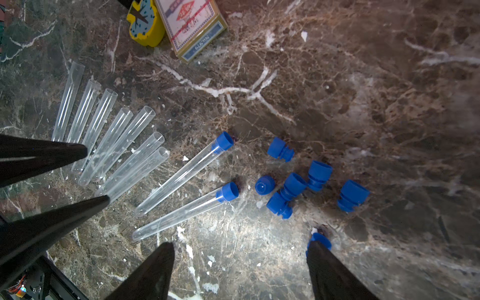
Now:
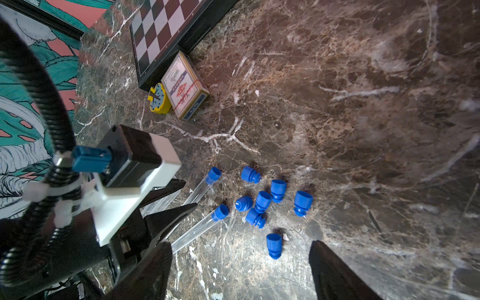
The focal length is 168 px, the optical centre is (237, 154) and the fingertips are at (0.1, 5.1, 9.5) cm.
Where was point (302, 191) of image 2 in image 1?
[352, 181]
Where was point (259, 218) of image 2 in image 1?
[285, 206]
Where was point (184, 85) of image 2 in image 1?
[190, 4]
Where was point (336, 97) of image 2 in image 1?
[428, 60]
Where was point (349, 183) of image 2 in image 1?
[419, 178]
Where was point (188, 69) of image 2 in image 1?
out of view
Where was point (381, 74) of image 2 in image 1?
out of view
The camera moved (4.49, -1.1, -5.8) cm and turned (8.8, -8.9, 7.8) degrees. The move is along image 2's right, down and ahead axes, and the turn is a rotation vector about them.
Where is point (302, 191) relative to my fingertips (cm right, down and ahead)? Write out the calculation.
Same point in image 1: (352, 181)
Lens distortion: small
Without the rotation = (352, 181) rotated by (-8.8, 8.9, -7.8) degrees = (405, 193)
Parallax in x = 405 - 302 = 103 px
Pixels from centre = 405 - 237 = 168 px
Depth = (focal length × move right - pixels from centre × move ahead) / parallax = (168 × 4.49 - 168 × (-5.8)) / 103 = (754.32 - (-974.4)) / 103 = 1728.72 / 103 = 16.8 cm
Right of the camera ≈ 6.4 cm
Down from the camera ≈ 3.5 cm
Offset = (right, down, depth) - fingertips = (6.4, 3.5, 16.8) - (0.1, 5.1, 9.5) = (6.3, -1.6, 7.3) cm
Between the fingers? no
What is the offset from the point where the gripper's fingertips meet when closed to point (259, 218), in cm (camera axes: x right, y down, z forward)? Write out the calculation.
Same point in image 1: (285, 206)
Lens distortion: small
Without the rotation = (285, 206) rotated by (-8.8, 8.9, -7.8) degrees = (328, 230)
Parallax in x = 328 - 259 = 69 px
Pixels from centre = 328 - 237 = 91 px
Depth = (focal length × move right - pixels from centre × move ahead) / parallax = (168 × 4.49 - 91 × (-5.8)) / 69 = (754.32 - (-527.8)) / 69 = 1282.12 / 69 = 18.6 cm
Right of the camera ≈ 2.4 cm
Down from the camera ≈ 6.6 cm
Offset = (right, down, depth) - fingertips = (2.4, 6.6, 18.6) - (0.1, 5.1, 9.5) = (2.3, 1.5, 9.1) cm
Between the fingers? no
